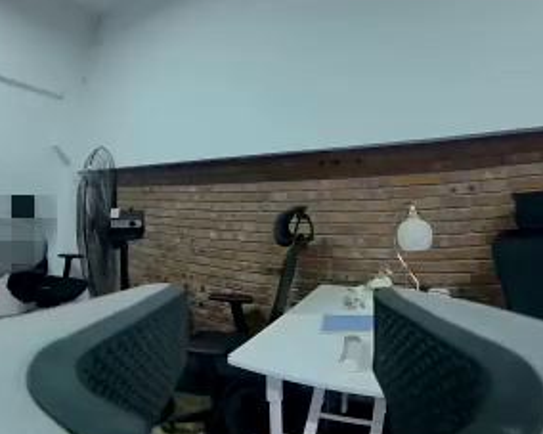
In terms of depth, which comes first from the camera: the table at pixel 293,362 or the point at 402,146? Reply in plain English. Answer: In this photo, of the table at pixel 293,362 and the point at 402,146, the one closer to the camera is the table at pixel 293,362.
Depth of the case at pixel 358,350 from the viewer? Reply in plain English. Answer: Measured from the camera, the case at pixel 358,350 is 0.78 meters away.
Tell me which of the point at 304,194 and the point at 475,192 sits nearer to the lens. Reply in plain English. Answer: Between the point at 304,194 and the point at 475,192, the one closer to the camera is the point at 475,192.
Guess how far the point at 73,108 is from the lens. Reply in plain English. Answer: The distance between the lens and the point at 73,108 is 2.36 meters.
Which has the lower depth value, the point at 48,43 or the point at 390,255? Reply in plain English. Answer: From the camera's viewpoint, the closer of the point at 48,43 and the point at 390,255 is the point at 390,255.
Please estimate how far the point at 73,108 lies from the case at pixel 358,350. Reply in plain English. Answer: The vector from the point at 73,108 to the case at pixel 358,350 has a length of 3.01 meters.
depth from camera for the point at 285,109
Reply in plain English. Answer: The z-distance from the camera to the point at 285,109 is 1.42 meters.
